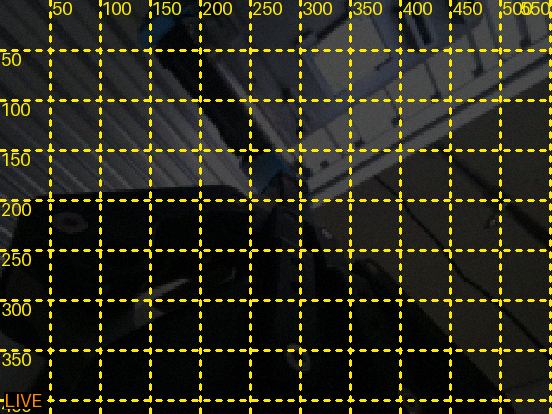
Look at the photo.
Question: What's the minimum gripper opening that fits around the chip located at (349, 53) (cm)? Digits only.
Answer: 5.2

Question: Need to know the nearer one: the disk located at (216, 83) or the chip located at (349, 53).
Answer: disk

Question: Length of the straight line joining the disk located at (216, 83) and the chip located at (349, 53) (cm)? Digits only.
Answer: 15.8

